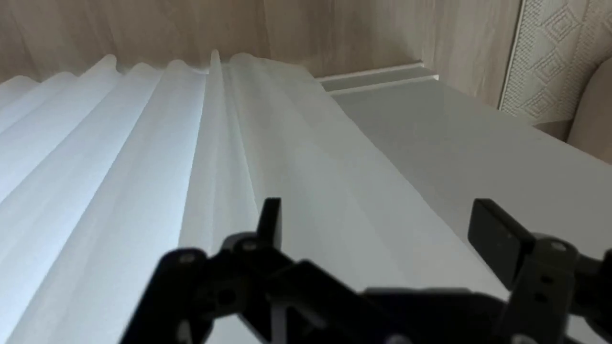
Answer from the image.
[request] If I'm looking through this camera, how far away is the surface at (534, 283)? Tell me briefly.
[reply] Estimated at 90 mm.
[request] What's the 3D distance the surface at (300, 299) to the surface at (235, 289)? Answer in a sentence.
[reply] I get 37 mm.
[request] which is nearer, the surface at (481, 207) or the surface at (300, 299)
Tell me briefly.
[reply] the surface at (300, 299)
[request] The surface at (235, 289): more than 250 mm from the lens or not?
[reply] No.
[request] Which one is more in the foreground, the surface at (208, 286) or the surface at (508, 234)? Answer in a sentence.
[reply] The surface at (208, 286) is nearer.
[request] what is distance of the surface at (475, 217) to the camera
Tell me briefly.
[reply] About 156 mm.
